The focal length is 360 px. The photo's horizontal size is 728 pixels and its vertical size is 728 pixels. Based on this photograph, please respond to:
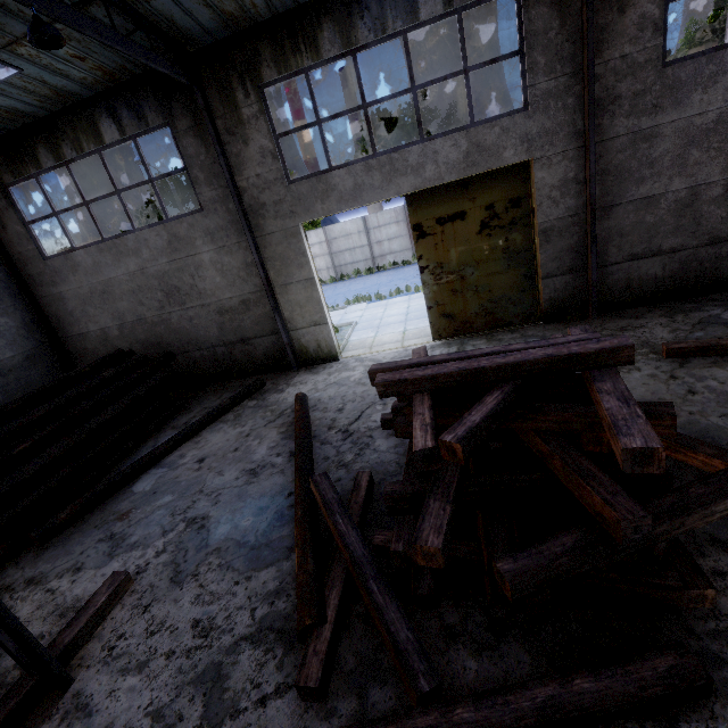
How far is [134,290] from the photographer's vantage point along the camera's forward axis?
10805 millimetres

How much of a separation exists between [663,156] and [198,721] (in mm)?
11651

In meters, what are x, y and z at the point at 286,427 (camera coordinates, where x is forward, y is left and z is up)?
(7.83, 1.68, -1.36)

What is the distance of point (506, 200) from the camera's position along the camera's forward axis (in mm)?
8570

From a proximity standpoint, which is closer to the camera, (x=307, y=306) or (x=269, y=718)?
(x=269, y=718)

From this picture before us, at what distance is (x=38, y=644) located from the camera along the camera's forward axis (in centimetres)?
361

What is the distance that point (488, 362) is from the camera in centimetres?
401

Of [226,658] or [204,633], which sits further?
[204,633]

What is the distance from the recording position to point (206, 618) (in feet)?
13.6

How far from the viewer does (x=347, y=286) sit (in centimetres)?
2312

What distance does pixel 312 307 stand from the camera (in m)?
10.2

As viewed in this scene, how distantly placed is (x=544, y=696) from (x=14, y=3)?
11374mm

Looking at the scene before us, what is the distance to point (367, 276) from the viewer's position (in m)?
24.4

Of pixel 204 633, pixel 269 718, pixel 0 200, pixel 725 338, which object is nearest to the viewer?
pixel 269 718

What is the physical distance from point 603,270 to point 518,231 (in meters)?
2.20

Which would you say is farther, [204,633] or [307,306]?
[307,306]

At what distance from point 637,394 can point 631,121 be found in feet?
19.0

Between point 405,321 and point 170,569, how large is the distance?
1006cm

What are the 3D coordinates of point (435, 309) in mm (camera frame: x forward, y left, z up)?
(9891, -1932, 1468)

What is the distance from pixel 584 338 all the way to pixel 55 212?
43.8 ft

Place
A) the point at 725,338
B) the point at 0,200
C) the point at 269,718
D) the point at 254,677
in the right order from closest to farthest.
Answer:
the point at 269,718 → the point at 254,677 → the point at 725,338 → the point at 0,200

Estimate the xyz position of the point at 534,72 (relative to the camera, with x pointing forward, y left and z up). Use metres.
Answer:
(7.38, -3.45, 5.91)

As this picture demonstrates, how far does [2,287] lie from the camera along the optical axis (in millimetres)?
10781
